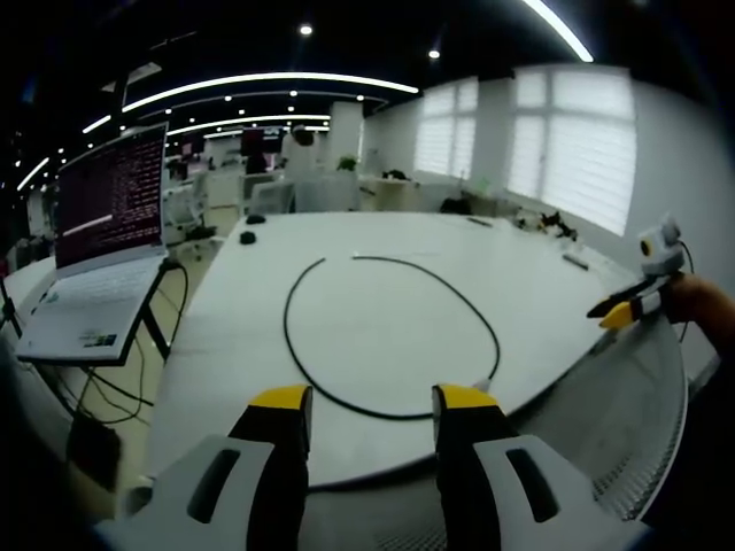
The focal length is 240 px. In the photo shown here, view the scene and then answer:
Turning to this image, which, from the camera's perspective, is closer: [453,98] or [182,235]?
[182,235]

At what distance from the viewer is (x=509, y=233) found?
1227 millimetres

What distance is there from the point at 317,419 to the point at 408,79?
5.019 m

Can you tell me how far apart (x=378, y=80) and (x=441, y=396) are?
4.687 meters

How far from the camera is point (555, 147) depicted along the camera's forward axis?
1728 mm

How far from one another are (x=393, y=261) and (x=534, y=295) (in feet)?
1.427

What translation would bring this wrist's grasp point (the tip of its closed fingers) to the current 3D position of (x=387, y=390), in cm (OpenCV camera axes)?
(1.9, 9.9, 19.6)

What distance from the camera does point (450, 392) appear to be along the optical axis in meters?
0.091

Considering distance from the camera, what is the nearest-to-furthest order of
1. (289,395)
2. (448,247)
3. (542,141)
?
(289,395) → (448,247) → (542,141)

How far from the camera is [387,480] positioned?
0.194 metres

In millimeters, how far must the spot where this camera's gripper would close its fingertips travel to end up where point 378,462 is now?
177

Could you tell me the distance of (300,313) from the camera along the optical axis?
1.492 feet

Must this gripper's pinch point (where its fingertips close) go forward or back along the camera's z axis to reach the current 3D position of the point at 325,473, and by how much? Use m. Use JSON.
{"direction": "forward", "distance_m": 0.080}

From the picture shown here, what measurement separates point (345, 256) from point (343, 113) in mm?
5121

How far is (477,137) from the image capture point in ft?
8.828

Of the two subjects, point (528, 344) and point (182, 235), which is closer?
point (528, 344)

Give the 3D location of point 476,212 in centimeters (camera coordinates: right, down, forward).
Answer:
(129.0, -79.2, 272.8)

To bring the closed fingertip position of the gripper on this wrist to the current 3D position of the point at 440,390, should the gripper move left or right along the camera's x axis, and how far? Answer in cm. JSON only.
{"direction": "right", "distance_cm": 2.6}

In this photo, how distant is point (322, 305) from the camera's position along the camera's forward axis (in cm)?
48.4

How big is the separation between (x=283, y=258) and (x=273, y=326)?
12.20 inches

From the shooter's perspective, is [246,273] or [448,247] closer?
[246,273]

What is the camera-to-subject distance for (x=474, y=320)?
0.471 metres

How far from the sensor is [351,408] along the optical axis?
28.2 cm

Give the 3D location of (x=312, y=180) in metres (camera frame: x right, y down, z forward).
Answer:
(-0.362, -0.601, 1.402)

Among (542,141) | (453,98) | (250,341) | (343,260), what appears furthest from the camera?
(453,98)

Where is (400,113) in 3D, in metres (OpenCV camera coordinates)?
(0.598, -3.380, 4.164)

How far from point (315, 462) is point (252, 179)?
2689 millimetres
